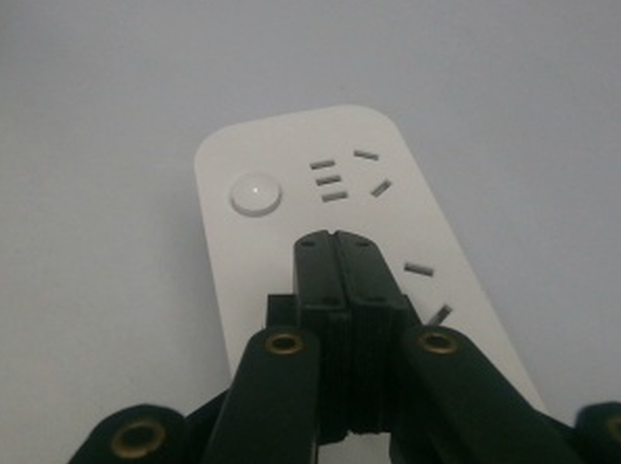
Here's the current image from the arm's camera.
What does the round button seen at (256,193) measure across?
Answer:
1.5 cm.
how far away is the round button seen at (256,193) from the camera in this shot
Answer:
13.6 cm.
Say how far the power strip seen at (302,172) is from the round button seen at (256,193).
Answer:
1.7 cm.
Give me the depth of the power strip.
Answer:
14.3 cm.
